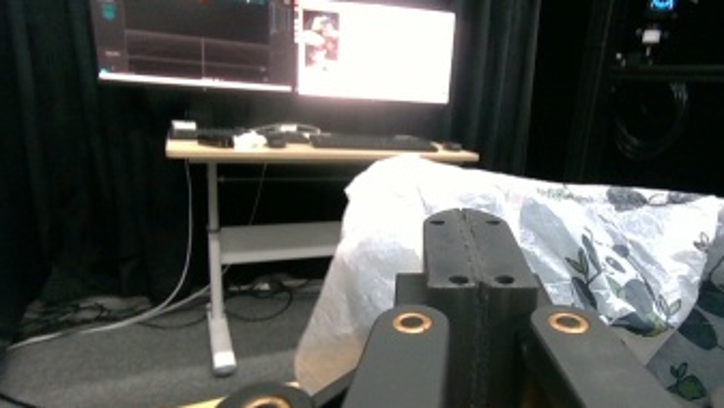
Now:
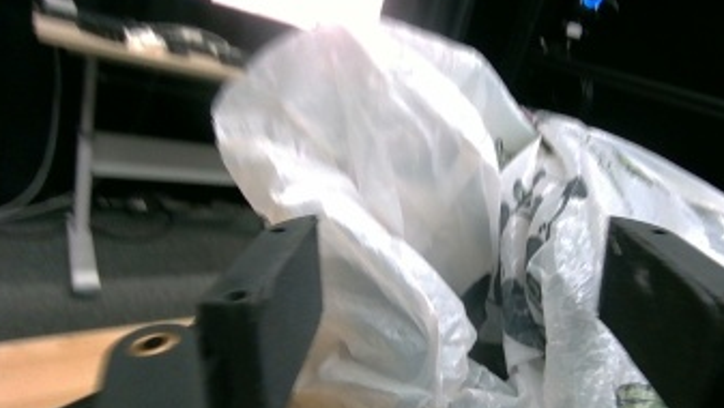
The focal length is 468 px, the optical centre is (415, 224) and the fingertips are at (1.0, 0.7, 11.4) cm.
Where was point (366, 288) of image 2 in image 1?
[362, 310]
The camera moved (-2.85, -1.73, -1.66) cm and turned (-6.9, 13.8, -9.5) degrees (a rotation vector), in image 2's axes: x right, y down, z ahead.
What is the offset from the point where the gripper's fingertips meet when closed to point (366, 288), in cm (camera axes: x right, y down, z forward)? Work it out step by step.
Same point in image 1: (362, 310)
Lens distortion: small
Without the rotation = (362, 310) rotated by (6.9, -13.8, 9.5) degrees = (235, 236)
Parallax in x = 235 - 366 = -131 px
Pixels from centre = 235 - 415 = -180 px
Depth = (focal length * move right - pixels from centre * move ahead) / parallax = (468 * (-2.85) - (-180) * (-1.66)) / (-131) = (-1333.8 - 298.8) / (-131) = -1632.6 / (-131) = 12.5 cm
Right of the camera = (x - centre x) * depth / focal length = (366 - 415) * 12.5 / 468 = -1.3 cm
Down from the camera = (y - centre y) * depth / focal length = (288 - 224) * 12.5 / 468 = 1.7 cm
Offset = (right, down, depth) - fingertips = (-1.3, 1.7, 12.5) - (1.0, 0.7, 11.4) = (-2.3, 1.0, 1.1) cm
Between the fingers? maybe
